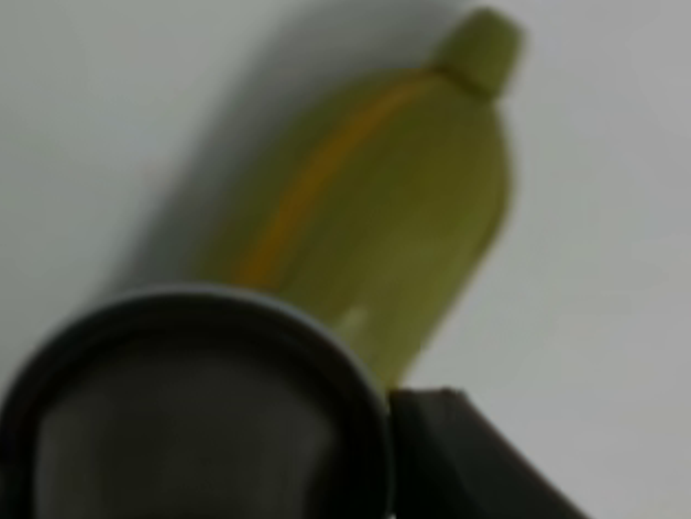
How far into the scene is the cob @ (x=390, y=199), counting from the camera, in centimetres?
26.1
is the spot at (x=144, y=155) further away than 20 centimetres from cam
yes
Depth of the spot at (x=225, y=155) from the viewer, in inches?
11.6
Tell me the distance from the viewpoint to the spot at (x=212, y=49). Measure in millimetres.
289
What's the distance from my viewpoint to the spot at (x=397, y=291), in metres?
0.262
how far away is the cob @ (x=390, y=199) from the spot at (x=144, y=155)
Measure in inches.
2.4
